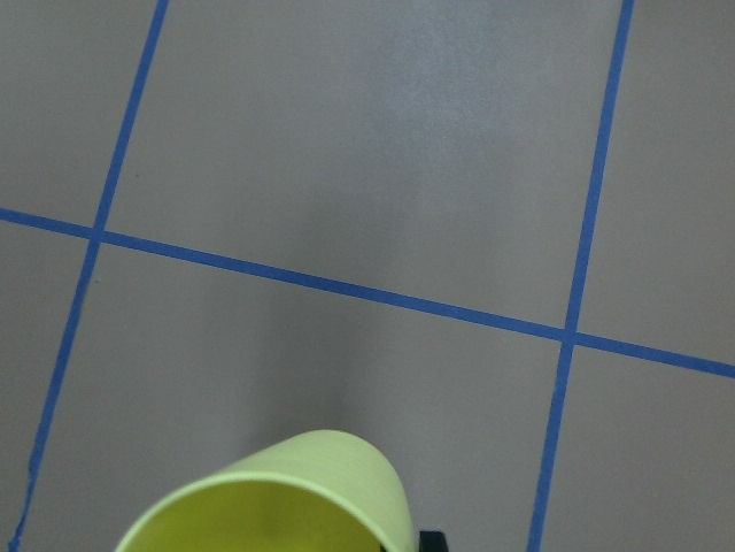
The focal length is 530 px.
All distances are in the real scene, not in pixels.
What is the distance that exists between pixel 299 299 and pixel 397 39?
24.3 cm

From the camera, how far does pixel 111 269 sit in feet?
1.472

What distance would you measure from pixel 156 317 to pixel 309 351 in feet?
0.431

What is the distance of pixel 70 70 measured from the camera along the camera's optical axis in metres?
0.470

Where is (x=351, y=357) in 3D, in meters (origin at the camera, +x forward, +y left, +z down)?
(0.436, 0.013, 0.068)

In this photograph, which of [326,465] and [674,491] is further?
[674,491]

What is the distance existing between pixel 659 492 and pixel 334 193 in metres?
0.356

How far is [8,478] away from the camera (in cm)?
43.1

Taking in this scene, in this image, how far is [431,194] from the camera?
0.450 m

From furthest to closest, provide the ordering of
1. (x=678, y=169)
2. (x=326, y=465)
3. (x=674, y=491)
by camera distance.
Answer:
(x=678, y=169) → (x=674, y=491) → (x=326, y=465)

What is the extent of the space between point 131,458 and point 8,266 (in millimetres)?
195

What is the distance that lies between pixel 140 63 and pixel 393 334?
32.6cm

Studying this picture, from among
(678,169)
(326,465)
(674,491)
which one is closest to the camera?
(326,465)

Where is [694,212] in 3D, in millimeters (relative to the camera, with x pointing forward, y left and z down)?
(442, -273, -52)

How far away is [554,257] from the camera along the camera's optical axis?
1.447 ft

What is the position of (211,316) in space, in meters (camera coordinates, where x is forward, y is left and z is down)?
(0.442, 0.130, 0.036)

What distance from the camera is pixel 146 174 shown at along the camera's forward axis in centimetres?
45.7

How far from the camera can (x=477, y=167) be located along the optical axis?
1.481ft

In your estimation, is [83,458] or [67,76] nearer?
[83,458]

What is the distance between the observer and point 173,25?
47.2cm

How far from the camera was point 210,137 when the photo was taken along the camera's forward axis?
1.509ft

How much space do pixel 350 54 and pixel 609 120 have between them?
0.755ft
